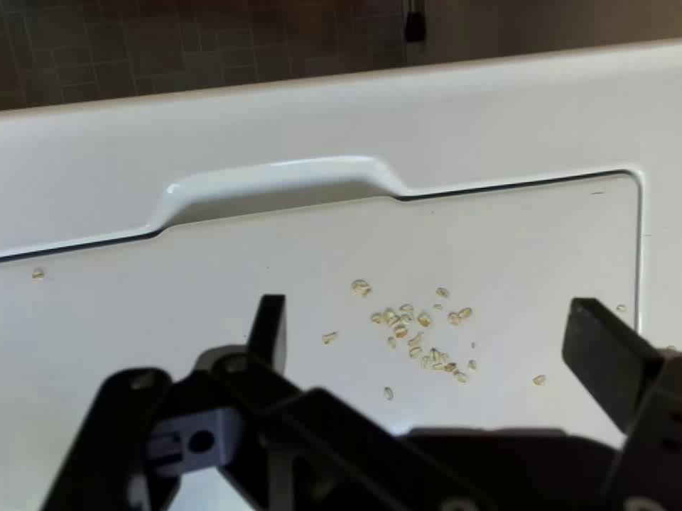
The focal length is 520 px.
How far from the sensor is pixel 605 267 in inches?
15.14

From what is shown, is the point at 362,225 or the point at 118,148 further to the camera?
the point at 362,225

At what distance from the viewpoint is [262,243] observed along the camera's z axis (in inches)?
13.14

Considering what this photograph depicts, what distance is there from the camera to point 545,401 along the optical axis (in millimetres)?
407

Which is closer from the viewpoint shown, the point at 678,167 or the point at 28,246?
the point at 28,246

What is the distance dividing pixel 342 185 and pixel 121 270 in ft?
0.490

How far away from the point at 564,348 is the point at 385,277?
0.647 ft

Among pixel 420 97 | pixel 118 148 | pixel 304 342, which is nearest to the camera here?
pixel 118 148

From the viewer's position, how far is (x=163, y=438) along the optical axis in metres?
0.100

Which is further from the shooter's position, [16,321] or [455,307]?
[455,307]

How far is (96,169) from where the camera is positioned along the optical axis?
0.303m

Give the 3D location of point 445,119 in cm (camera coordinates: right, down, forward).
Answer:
(6.7, -8.7, 33.5)

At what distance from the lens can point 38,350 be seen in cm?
32.3

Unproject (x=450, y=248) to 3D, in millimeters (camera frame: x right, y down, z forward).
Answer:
(74, -5, 359)

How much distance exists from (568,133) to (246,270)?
231mm

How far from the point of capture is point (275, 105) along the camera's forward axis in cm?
31.3

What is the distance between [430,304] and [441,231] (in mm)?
53

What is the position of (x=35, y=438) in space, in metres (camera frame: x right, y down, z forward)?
(-0.202, 0.121, 0.337)

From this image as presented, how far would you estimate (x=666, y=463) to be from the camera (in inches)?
3.15

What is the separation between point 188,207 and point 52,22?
937 millimetres

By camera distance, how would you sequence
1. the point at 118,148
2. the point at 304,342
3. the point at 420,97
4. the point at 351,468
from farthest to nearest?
the point at 304,342, the point at 420,97, the point at 118,148, the point at 351,468

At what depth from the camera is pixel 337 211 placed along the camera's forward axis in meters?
0.338

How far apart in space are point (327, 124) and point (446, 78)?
0.262ft
